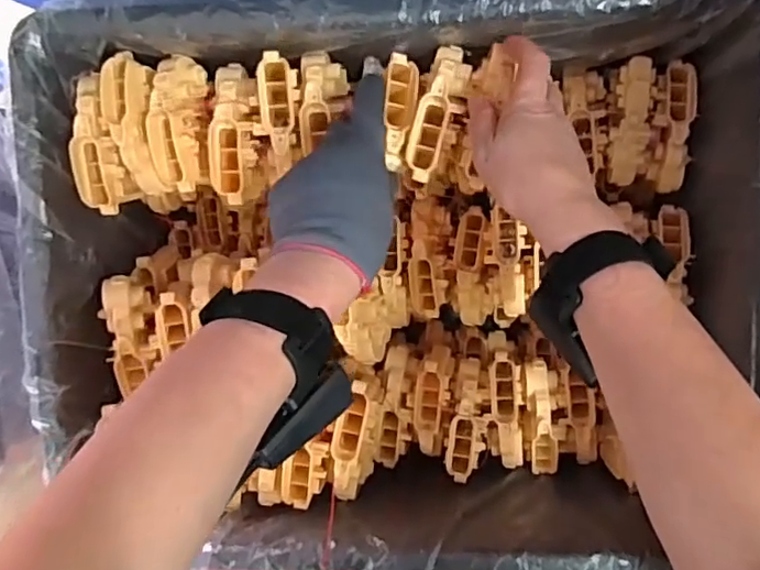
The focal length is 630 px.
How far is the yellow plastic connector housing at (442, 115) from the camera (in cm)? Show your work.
Endpoints: (460, 47), (419, 183)
Real size ≈ 10.4 cm
Size in pixels = √((460 − 419)² + (183 − 47)²) = 142 px
Depth = focal length × real size / size in pixels = 630 × 10.4 / 142 = 46.1 cm
